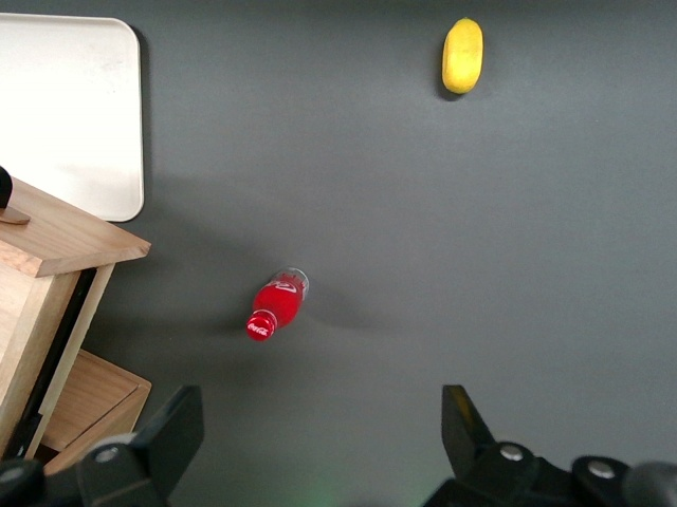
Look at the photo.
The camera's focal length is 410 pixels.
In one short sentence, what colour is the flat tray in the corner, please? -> The tray is white.
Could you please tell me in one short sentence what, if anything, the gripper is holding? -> The gripper isn't holding anything.
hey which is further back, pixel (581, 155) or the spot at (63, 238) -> pixel (581, 155)
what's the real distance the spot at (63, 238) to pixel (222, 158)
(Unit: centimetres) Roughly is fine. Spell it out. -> twenty-eight centimetres
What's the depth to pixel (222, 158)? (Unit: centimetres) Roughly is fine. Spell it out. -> fifty-seven centimetres
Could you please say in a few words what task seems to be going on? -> Possibly reaching for a tabletop object
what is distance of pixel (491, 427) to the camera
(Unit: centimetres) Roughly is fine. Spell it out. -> sixty-two centimetres
